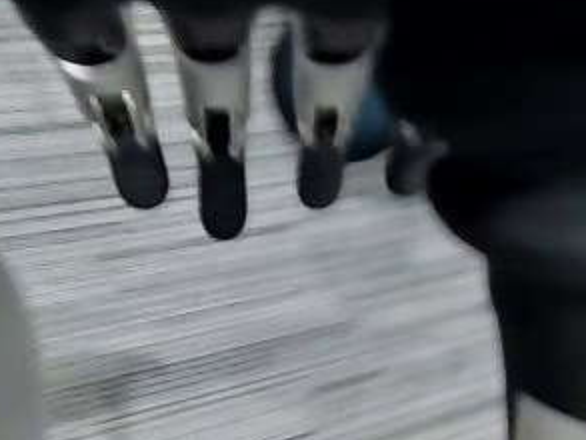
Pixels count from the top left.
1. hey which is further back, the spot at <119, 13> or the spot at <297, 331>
spot at <297, 331>
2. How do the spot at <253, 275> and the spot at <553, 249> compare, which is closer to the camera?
spot at <553, 249>
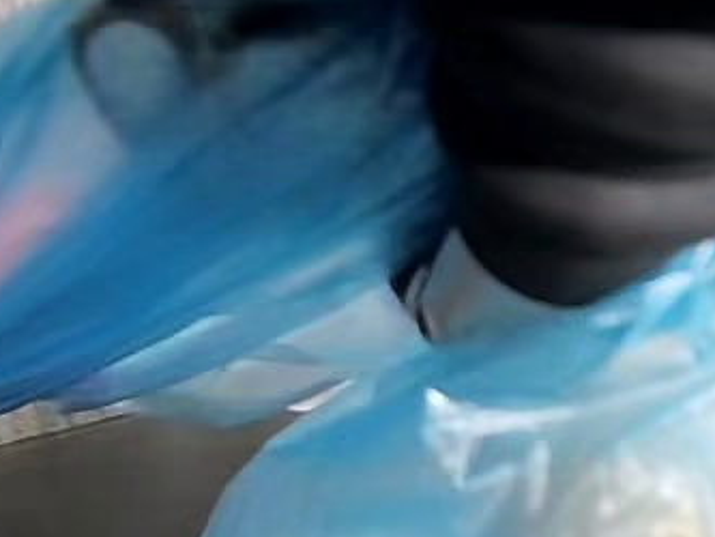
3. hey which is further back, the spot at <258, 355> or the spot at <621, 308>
spot at <621, 308>
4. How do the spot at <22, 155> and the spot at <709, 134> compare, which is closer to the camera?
spot at <709, 134>
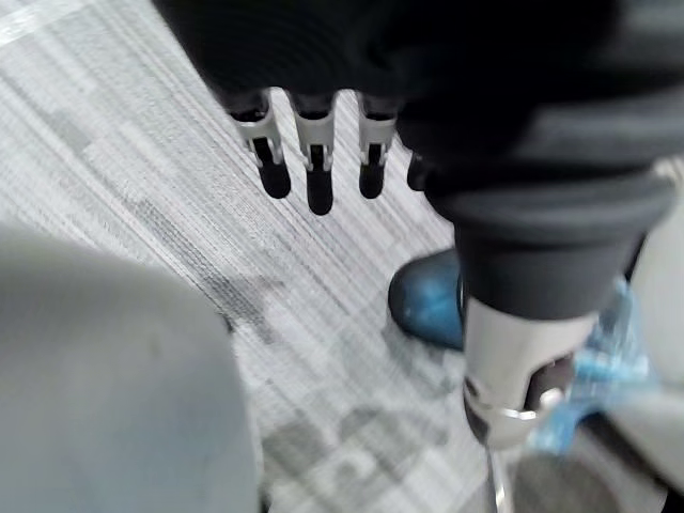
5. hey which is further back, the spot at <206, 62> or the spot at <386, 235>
spot at <386, 235>
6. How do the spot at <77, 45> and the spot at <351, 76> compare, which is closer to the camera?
spot at <351, 76>
